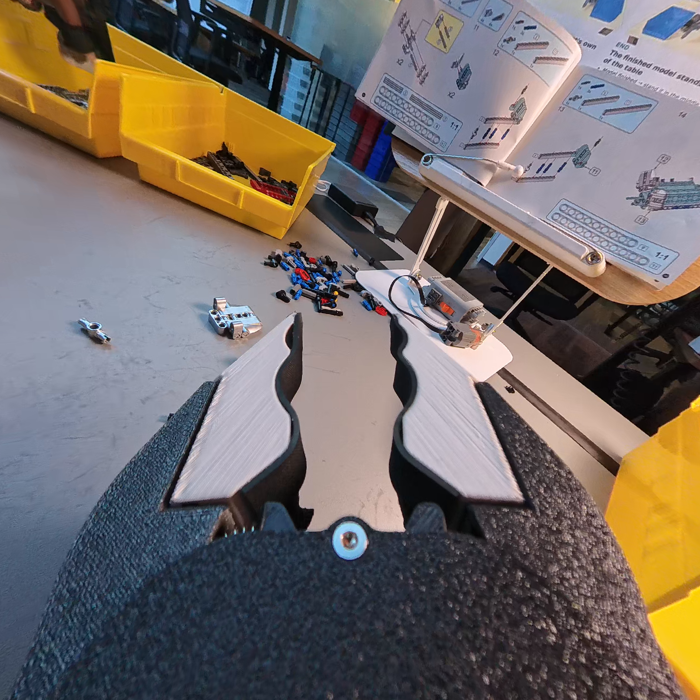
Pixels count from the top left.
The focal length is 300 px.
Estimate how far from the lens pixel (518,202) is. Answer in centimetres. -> About 29.9 centimetres from the camera.
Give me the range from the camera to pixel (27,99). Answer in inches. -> I'd say 12.9 inches.
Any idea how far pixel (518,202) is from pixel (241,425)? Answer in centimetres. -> About 34.0 centimetres.
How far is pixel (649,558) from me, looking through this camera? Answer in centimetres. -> I'd estimate 17.5 centimetres.
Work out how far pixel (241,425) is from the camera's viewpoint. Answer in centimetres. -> Depth: 7.9 centimetres.
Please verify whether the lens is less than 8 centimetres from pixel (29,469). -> No.
